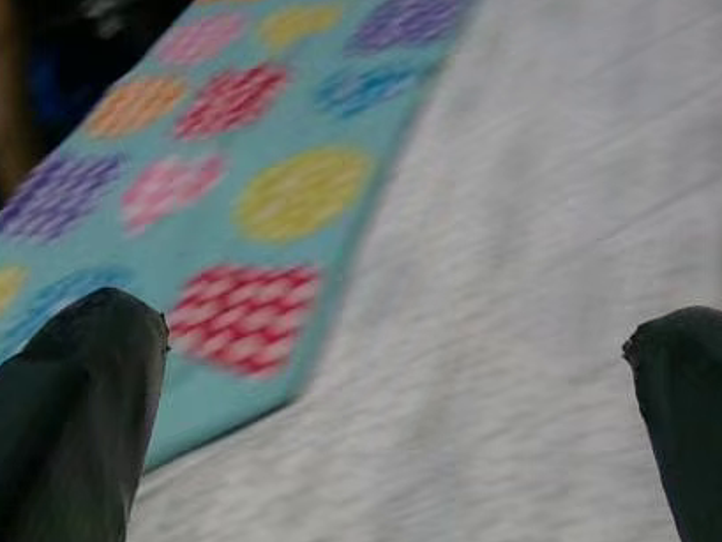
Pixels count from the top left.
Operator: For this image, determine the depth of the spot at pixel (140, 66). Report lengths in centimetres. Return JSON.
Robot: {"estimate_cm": 99.4}
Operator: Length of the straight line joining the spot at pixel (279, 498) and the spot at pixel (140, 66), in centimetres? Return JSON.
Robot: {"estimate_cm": 73.3}
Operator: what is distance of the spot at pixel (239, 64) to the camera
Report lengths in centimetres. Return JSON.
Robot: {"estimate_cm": 91.8}
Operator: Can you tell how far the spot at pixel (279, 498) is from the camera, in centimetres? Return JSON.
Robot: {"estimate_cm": 45.2}
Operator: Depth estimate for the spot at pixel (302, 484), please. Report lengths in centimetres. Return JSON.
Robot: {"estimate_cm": 45.5}
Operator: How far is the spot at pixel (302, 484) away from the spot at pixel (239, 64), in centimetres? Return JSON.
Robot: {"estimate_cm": 62.0}
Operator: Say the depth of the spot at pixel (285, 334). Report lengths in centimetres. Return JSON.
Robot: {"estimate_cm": 54.8}
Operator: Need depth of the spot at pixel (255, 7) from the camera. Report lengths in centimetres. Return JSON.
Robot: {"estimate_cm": 102.9}
